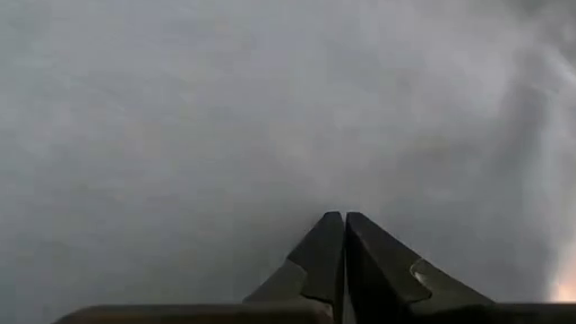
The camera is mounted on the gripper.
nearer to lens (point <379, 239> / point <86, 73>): point <379, 239>
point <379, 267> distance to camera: 2.7 inches
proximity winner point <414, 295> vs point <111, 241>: point <414, 295>
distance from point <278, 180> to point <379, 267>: 2.1 inches
